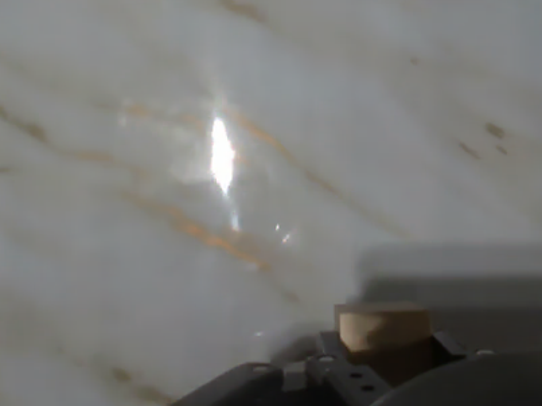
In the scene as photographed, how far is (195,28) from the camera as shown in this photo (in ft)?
1.04

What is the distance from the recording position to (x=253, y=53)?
31.7 centimetres

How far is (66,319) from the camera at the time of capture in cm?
31.7

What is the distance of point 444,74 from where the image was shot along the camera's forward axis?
12.38 inches

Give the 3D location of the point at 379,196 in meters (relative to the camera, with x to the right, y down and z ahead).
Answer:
(0.056, -0.003, 0.314)

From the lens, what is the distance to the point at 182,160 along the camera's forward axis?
317 millimetres

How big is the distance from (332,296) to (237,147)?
92 mm

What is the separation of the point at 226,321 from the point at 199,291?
21 mm

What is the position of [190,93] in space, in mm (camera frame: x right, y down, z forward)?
(-42, -57, 318)

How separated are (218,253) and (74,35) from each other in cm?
13.6

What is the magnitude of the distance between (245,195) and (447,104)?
0.12 meters

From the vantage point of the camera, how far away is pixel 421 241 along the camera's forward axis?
313 mm

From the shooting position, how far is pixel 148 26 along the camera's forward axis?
12.56 inches

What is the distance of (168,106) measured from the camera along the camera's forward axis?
0.32 metres
